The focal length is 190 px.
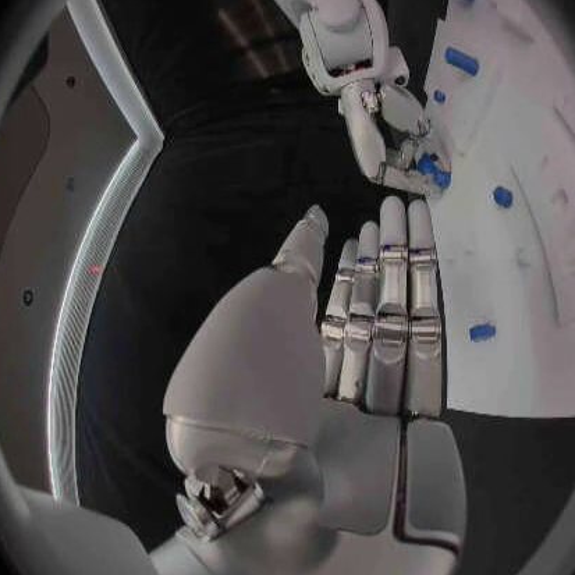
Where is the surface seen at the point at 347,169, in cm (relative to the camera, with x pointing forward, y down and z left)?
(88.3, -49.1, -30.2)

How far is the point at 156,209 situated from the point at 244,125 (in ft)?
2.526

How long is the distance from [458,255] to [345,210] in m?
0.684

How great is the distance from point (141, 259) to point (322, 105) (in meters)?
1.452

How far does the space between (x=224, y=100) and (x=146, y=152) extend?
0.736m

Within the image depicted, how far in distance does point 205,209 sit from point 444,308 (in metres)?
1.104

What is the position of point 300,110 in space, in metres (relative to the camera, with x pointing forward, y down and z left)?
(1.112, -0.984, -0.072)

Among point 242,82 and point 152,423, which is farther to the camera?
point 242,82

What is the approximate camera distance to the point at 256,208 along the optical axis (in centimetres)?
91.2

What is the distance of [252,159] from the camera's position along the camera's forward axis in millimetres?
1034

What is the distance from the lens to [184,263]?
0.913m

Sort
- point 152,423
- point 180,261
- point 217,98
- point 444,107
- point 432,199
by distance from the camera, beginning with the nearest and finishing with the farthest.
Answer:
point 444,107, point 432,199, point 152,423, point 180,261, point 217,98

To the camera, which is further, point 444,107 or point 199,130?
point 199,130

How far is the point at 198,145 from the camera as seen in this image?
1231mm

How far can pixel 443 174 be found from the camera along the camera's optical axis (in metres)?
0.186

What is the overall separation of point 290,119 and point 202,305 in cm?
108.3

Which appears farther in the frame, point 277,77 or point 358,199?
point 277,77

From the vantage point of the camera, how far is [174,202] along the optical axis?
1081 mm

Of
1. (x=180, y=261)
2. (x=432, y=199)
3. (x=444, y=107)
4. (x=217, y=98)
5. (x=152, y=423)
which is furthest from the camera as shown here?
(x=217, y=98)

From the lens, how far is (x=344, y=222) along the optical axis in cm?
78.3

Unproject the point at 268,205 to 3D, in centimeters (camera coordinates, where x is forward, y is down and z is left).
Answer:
(90.4, -32.2, 9.8)

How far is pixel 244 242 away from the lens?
868 mm

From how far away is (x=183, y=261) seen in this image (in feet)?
3.016
